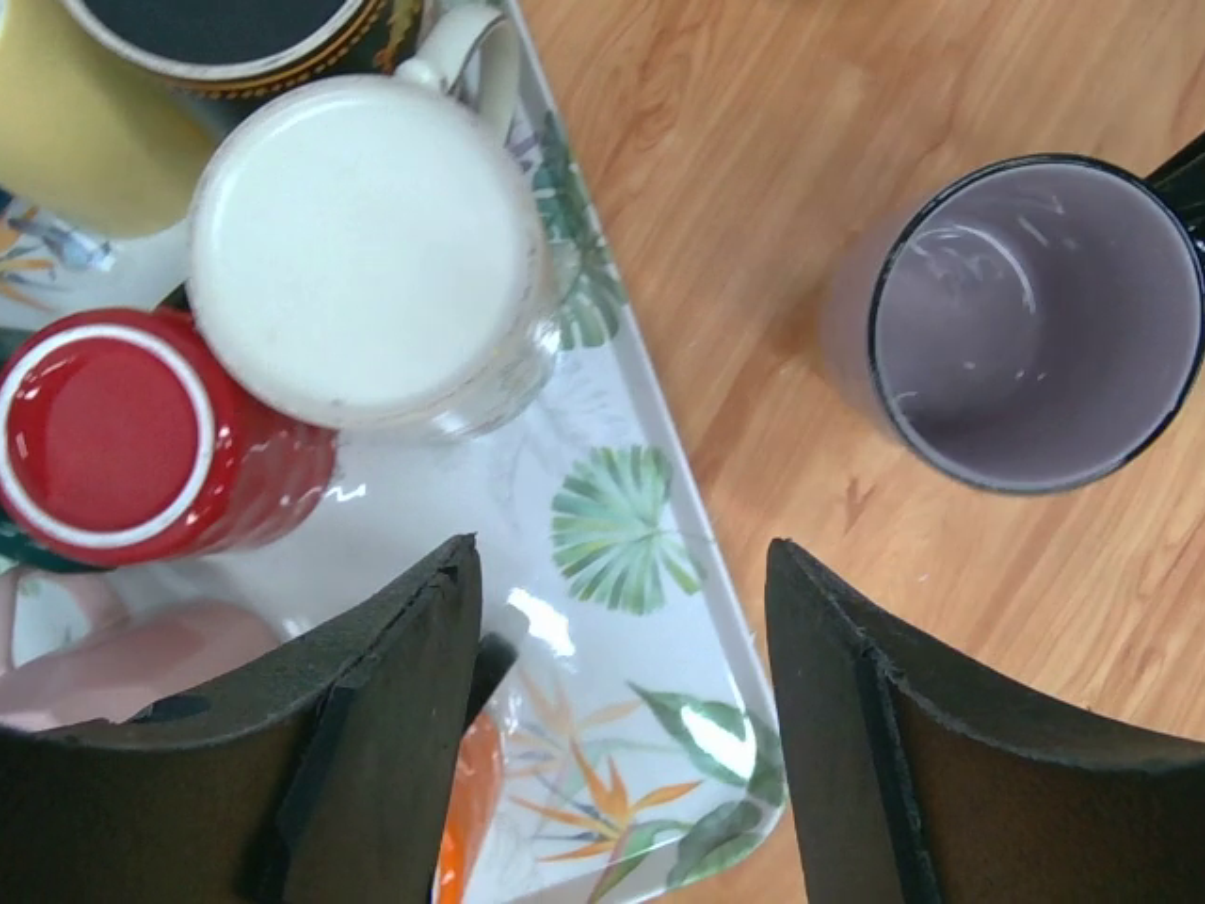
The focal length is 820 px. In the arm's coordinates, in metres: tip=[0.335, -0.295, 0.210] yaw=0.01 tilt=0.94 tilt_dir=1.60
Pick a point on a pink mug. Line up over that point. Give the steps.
Pink mug: at (134, 663)
Spot straight below the gripper: (634, 523)
Offset right in the image ~ -0.161 m
Offset up in the image ~ -0.045 m
Image right, in the arm's axes = (cos(yaw), sin(yaw)) = (cos(0.01), sin(0.01)) = (1.000, 0.010)
Image up, in the arm's axes = (-sin(yaw), cos(yaw)) = (-0.010, 1.000)
Move = offset right * image right + offset up * image up = -0.161 * (1.000, 0.010) + (-0.045) * (-0.010, 1.000) = (-0.161, -0.047) m
Goal = tip + move = (0.335, -0.295) + (-0.161, -0.047) = (0.174, -0.342) m
Length of the move = sqrt((-0.161)**2 + (-0.047)**2) = 0.168 m
Lined up already (within 0.02 m)? 0.168 >= 0.02, so no
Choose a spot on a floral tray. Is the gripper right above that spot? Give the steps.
Floral tray: at (633, 710)
Spot straight below the gripper: (634, 523)
Offset right in the image ~ 0.000 m
Offset up in the image ~ -0.079 m
Image right, in the arm's axes = (cos(yaw), sin(yaw)) = (cos(0.01), sin(0.01)) = (1.000, 0.010)
Image up, in the arm's axes = (-sin(yaw), cos(yaw)) = (-0.010, 1.000)
Move = offset right * image right + offset up * image up = 0.000 * (1.000, 0.010) + (-0.079) * (-0.010, 1.000) = (0.001, -0.079) m
Goal = tip + move = (0.335, -0.295) + (0.001, -0.079) = (0.336, -0.374) m
Length of the move = sqrt(0.001**2 + (-0.079)**2) = 0.079 m
Lined up (within 0.02 m)? 0.079 >= 0.02, so no
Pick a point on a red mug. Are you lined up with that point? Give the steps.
Red mug: at (151, 469)
Spot straight below the gripper: (634, 523)
Offset right in the image ~ -0.149 m
Offset up in the image ~ 0.017 m
Image right, in the arm's axes = (cos(yaw), sin(yaw)) = (cos(0.01), sin(0.01)) = (1.000, 0.010)
Image up, in the arm's axes = (-sin(yaw), cos(yaw)) = (-0.010, 1.000)
Move = offset right * image right + offset up * image up = -0.149 * (1.000, 0.010) + 0.017 * (-0.010, 1.000) = (-0.149, 0.016) m
Goal = tip + move = (0.335, -0.295) + (-0.149, 0.016) = (0.186, -0.279) m
Length of the move = sqrt((-0.149)**2 + 0.016**2) = 0.150 m
Lined up (within 0.02 m)? 0.150 >= 0.02, so no
